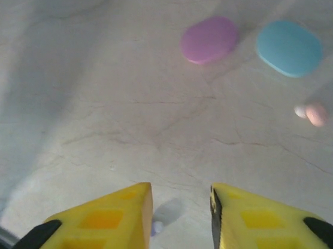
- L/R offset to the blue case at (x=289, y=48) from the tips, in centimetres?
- 9.8 cm to the right.
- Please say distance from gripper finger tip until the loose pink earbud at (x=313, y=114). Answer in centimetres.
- 18.5 cm.
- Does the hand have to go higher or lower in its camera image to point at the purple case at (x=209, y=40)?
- Up.
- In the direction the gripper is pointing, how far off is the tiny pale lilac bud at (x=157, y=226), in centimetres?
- 11.6 cm.
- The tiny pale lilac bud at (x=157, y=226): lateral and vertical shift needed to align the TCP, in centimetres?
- 2.5 cm to the left / 17.6 cm down.
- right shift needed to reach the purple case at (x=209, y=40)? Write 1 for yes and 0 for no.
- 1
